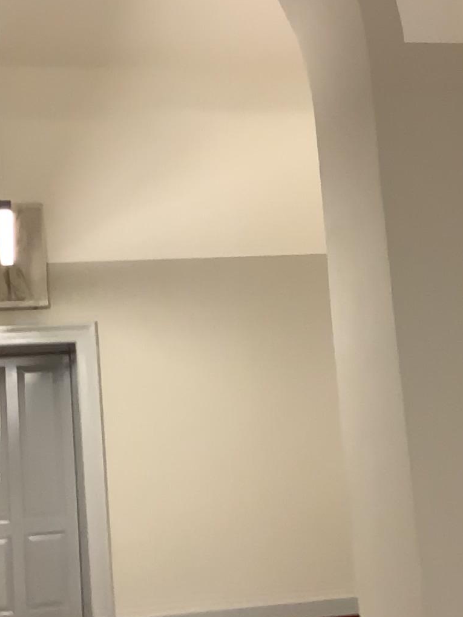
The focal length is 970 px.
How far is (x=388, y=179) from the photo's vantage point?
3831 millimetres

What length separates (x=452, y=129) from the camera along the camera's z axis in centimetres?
392

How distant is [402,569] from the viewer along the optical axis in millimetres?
3885

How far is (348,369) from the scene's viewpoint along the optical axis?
4011 mm

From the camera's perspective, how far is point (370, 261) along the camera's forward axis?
3.88 m

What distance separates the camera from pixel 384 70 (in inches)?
152
